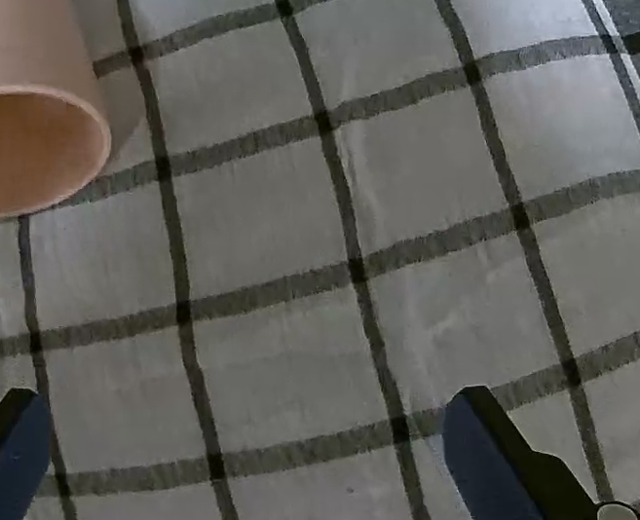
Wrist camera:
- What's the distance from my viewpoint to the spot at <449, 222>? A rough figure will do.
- 19 cm
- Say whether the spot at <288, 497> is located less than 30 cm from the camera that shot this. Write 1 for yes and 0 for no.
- 1
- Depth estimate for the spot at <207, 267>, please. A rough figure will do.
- 20 cm
